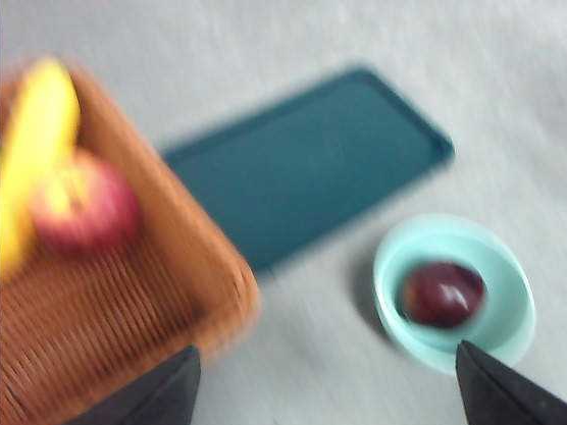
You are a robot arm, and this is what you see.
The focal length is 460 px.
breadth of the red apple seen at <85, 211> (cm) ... 7
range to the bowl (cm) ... 35
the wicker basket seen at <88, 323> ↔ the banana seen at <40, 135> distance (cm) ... 14
